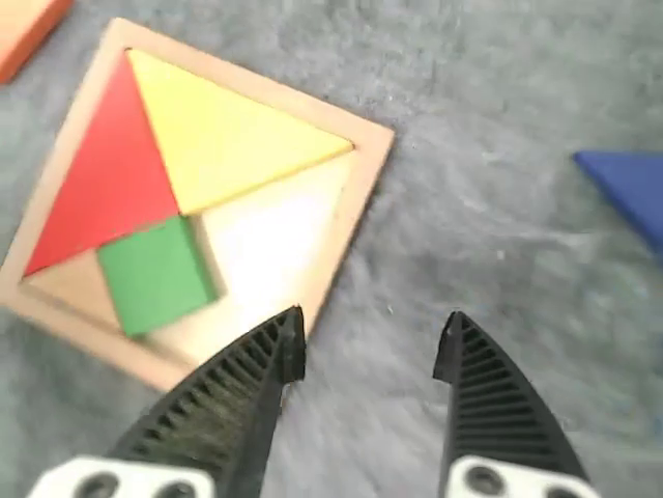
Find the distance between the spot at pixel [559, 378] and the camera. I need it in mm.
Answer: The depth is 163 mm.
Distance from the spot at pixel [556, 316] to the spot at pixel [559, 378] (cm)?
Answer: Roughly 2.1 cm.
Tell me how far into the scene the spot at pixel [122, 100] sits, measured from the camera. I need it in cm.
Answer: 18.4 cm or so.
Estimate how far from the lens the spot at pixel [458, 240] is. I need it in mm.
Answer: Estimated at 169 mm.
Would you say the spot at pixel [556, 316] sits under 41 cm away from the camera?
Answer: Yes
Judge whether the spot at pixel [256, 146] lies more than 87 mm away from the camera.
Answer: Yes
